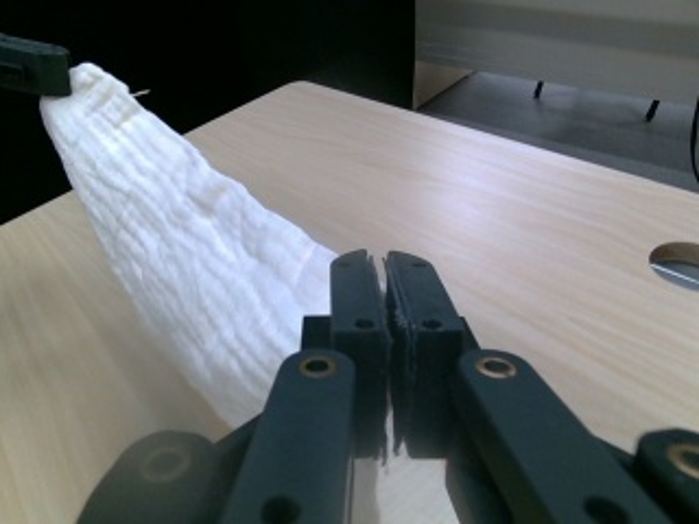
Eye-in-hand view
What's the camera depth reading for the spot at x=315, y=51? -> about 110.3 cm
Please determine whether the spot at x=49, y=389 is closer to the camera than the spot at x=667, y=370. Yes or no? -> no
The spot at x=510, y=70 is how far from the camera? -> about 149.6 cm
So how far away from us is the spot at x=289, y=199 in this picture? -> about 46.6 cm
Give the depth of the spot at x=418, y=199 relative to the camera. -> about 43.3 cm
